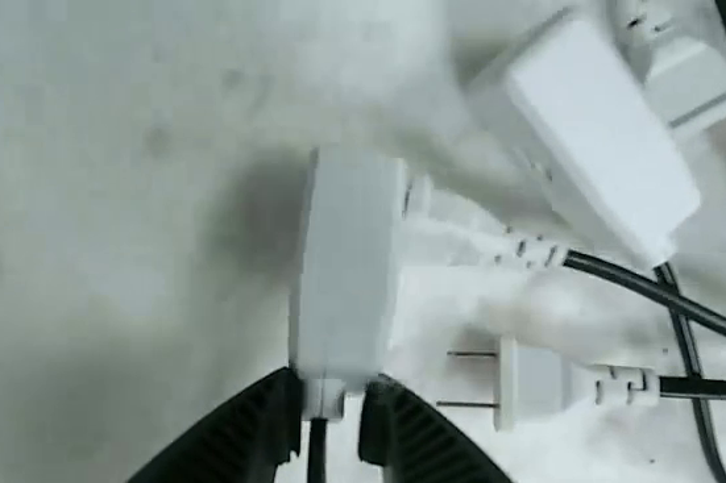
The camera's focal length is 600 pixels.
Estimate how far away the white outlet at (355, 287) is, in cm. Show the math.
Real span ≈ 2.3 cm
Endpoints: (295, 278), (395, 293)
Span in pixels = √((395 - 295)² + (293 - 278)²) = 101 px
Distance = focal length × real span / span in pixels = 600 × 2.3 / 101 = 13.7 cm
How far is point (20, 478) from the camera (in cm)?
17.4
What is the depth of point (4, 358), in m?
0.17
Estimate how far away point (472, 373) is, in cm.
16.1
